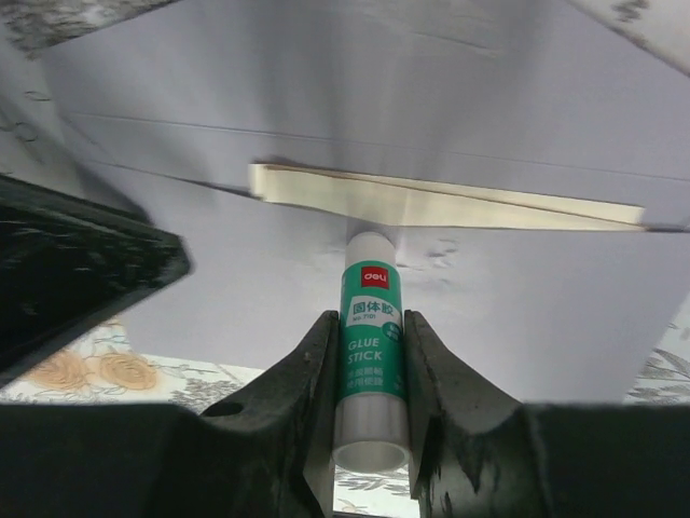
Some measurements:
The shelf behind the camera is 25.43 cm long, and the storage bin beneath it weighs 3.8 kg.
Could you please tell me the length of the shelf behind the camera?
It is 25.43 cm long.
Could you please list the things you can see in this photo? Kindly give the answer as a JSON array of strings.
["glue stick", "black gripper fingers", "pale grey sheet", "flat cream-coloured strips", "black object at the left edge", "floral-patterned surface"]
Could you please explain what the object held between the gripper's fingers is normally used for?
It is normally used for sticking paper and similar light materials together.
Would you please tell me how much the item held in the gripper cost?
I'm sorry, but I can't tell its price from the photo.
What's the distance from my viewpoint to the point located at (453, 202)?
15.3 cm
